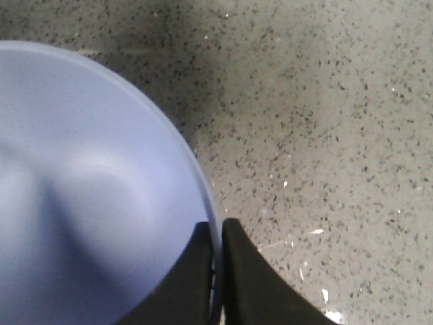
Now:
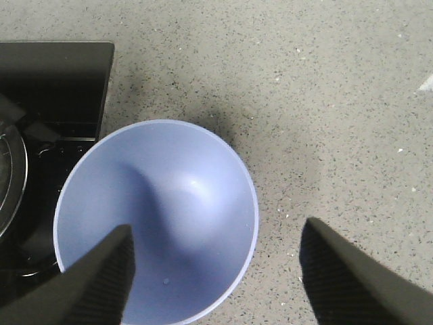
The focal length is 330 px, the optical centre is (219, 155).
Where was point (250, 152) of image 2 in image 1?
[225, 80]
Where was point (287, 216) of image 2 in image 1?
[285, 184]
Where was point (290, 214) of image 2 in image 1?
[290, 182]
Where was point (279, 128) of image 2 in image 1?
[274, 33]
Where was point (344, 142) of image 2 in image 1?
[383, 55]
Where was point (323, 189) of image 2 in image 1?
[344, 140]
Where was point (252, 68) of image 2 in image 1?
out of view
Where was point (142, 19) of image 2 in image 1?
out of view
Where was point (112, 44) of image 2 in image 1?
out of view
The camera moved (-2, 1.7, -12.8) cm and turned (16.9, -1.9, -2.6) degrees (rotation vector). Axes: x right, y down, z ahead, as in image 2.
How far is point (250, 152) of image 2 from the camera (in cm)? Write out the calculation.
Same point in image 1: (225, 80)
Lens distortion: small
Corrected for the turn = (225, 80) rotated by (-16.9, 1.9, 2.6) degrees = (237, 179)
Disparity in y = 179 - 152 = 27 px
Pixels from centre = 179 - 155 = 24 px
Depth = (focal length · move down - pixels from centre · move ahead) / disparity = (330 · 1.7 - 24 · (-12.8)) / 27 = (561 - (-307.2)) / 27 = 868.2 / 27 = 32.2 cm
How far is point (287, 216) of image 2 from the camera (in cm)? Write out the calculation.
Same point in image 1: (285, 184)
Lens distortion: small
Corrected for the turn = (285, 184) rotated by (-16.9, 1.9, 2.6) degrees = (298, 292)
Disparity in y = 292 - 216 = 76 px
Pixels from centre = 292 - 155 = 137 px
Depth = (focal length · move down - pixels from centre · move ahead) / disparity = (330 · 1.7 - 137 · (-12.8)) / 76 = (561 - (-1753.6)) / 76 = 2314.6 / 76 = 30.5 cm
